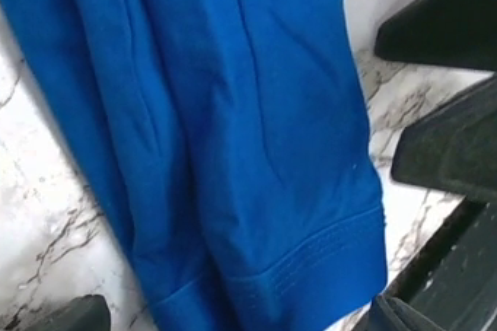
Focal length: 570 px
For alignment with the blue cloth @ (x=172, y=9), the direction of travel is left.
The distance from the camera to the blue cloth @ (x=172, y=9) is 13 cm.
